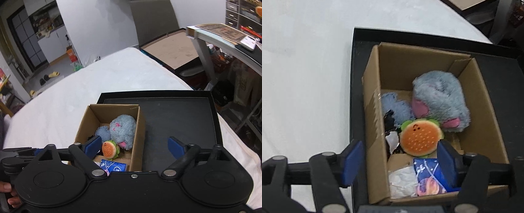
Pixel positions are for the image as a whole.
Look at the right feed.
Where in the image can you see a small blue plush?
(395, 105)

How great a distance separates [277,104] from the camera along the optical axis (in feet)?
1.073

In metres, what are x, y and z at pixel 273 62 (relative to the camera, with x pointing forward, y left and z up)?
(0.369, 0.219, 0.077)

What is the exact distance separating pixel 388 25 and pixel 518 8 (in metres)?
0.471

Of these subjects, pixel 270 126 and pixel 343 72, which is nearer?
pixel 270 126

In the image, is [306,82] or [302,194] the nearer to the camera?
[302,194]

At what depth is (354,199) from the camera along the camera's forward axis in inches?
10.88

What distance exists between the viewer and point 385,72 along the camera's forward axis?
1.116ft

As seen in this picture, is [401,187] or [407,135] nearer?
[401,187]

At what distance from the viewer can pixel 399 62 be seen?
12.76 inches

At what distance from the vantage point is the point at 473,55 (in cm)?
48.0

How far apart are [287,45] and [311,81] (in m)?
0.106

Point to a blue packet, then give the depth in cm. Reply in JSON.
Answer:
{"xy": [430, 175], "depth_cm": 28.6}

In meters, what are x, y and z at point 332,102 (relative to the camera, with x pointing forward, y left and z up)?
(0.352, 0.097, 0.005)

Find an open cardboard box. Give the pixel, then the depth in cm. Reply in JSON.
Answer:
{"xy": [486, 106], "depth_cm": 29.3}

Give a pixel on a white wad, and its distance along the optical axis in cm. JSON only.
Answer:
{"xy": [403, 179], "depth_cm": 26.6}

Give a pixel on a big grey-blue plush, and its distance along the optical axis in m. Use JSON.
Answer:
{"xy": [439, 98], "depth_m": 0.305}

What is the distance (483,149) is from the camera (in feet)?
0.961

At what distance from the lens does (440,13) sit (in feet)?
1.799

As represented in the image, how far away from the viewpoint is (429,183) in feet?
0.924

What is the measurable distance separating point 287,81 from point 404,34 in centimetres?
23.9

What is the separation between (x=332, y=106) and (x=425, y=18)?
33.0cm

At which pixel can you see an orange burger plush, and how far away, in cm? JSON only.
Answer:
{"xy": [421, 137], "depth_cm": 30.2}
